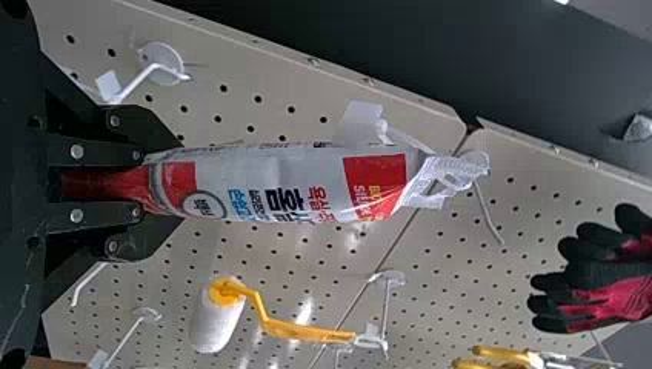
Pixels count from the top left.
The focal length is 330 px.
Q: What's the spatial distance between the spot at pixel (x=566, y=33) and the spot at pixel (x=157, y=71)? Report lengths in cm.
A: 34.0 centimeters.
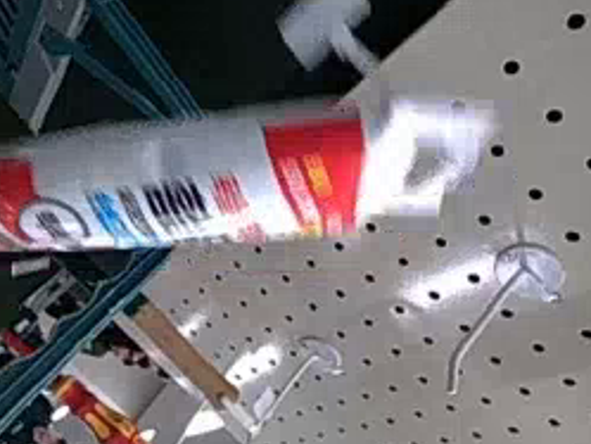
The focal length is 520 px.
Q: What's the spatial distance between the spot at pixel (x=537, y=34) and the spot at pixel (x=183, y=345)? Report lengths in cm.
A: 26.0 centimeters.
